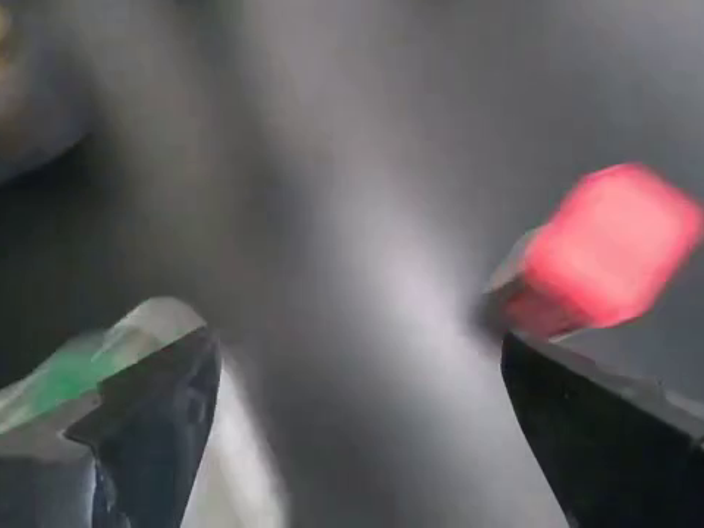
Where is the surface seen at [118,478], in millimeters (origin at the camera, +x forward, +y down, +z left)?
(60, 28, 31)

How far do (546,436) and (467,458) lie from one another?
7.68 inches

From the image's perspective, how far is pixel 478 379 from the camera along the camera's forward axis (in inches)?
11.13

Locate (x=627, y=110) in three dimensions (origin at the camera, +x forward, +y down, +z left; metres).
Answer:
(0.335, -0.104, -0.185)

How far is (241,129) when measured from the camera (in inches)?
13.08

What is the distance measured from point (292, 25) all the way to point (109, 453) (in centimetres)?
36.4

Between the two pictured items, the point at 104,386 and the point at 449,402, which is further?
the point at 449,402

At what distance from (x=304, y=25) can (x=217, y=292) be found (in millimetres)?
213

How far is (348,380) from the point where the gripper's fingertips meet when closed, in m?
0.180

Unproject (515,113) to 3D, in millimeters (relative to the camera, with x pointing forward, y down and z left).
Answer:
(334, -103, -111)

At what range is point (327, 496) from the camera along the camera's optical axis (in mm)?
264

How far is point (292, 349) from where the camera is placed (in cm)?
28.8

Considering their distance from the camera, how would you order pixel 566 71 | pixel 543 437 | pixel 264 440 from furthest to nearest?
1. pixel 566 71
2. pixel 264 440
3. pixel 543 437

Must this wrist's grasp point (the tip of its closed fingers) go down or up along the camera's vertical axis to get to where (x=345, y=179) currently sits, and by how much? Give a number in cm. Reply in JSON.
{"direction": "up", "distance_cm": 7.5}

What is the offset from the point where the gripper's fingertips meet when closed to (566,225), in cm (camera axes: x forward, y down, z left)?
(10.9, -3.6, -9.2)

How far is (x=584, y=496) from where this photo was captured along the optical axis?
0.082m

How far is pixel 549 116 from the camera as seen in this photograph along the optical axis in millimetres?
333

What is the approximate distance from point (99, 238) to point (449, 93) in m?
0.260

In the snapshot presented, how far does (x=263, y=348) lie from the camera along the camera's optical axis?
0.288 meters

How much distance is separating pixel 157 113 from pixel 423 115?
19.0 centimetres

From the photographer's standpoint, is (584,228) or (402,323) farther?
(402,323)

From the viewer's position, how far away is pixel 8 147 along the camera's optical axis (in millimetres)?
292

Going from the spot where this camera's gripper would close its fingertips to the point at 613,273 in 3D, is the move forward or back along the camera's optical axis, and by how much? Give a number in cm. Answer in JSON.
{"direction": "forward", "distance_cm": 10.3}

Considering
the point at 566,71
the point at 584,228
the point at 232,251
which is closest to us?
the point at 584,228

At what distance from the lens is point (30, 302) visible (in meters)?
0.296

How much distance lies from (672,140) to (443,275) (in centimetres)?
18.0

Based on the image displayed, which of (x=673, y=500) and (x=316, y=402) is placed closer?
(x=673, y=500)
